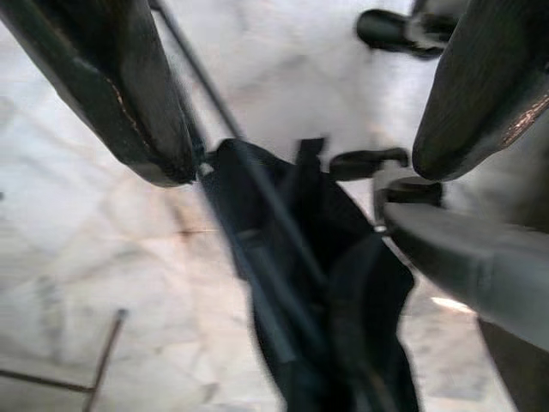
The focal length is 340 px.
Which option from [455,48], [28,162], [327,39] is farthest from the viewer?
[28,162]

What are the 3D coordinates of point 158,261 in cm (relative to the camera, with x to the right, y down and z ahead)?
(-33.8, 14.4, 98.3)

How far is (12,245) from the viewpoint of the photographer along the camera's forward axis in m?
0.97

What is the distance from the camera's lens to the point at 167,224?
93.7cm

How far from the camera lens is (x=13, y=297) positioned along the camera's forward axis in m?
1.04

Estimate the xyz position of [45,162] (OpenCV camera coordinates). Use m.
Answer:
(-0.610, -0.128, 0.897)

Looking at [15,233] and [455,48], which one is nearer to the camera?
[455,48]

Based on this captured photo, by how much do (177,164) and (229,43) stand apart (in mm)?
750

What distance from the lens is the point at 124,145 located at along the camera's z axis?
69mm

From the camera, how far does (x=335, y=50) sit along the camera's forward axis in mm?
730

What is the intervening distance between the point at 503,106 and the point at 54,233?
1.12 metres

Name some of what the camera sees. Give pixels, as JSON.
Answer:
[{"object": "wire", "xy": [248, 163]}]

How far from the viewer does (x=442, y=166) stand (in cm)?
9.1

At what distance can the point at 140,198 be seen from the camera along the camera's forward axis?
2.995ft

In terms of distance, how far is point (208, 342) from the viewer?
43.32 inches

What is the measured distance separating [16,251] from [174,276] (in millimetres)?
458

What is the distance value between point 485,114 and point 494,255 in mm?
285

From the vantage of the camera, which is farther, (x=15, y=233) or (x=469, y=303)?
(x=15, y=233)
